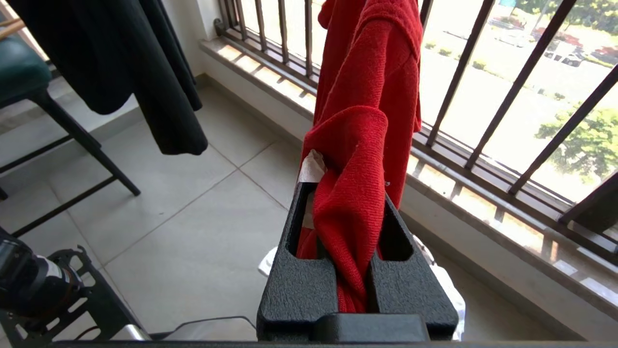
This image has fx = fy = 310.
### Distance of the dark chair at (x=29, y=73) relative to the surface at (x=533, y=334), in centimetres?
The distance is about 155.3 cm.

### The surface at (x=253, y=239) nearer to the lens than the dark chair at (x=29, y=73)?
no

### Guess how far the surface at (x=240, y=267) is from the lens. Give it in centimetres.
I'd say 103.0 cm.

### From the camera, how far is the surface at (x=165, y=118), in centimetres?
It's about 66.2 cm away.

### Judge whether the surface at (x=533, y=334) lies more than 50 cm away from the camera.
yes

